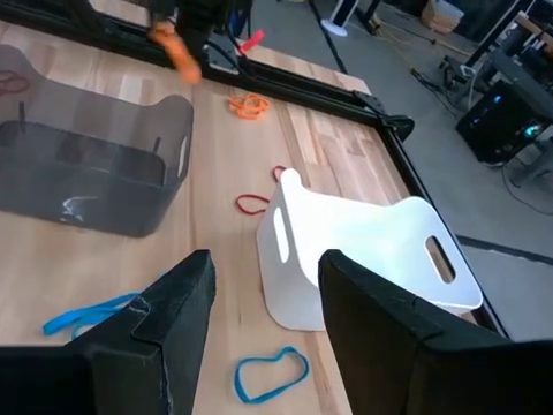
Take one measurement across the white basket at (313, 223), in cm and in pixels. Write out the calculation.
Real span ≈ 20.7 cm
Edge pixels: (259, 255), (448, 233)
Apparent span = √((448 − 259)² + (255 − 233)²) = 190 px
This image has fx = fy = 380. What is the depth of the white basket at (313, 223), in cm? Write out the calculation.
Distance from the camera = focal length × real span / apparent span = 380 × 20.7 / 190 = 41.4 cm
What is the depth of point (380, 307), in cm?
7.2
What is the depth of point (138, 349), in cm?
5.6
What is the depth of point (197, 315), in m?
0.083
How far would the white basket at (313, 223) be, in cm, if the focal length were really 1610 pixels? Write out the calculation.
Distance from the camera = focal length × real span / apparent span = 1610 × 20.7 / 190 = 175.4 cm
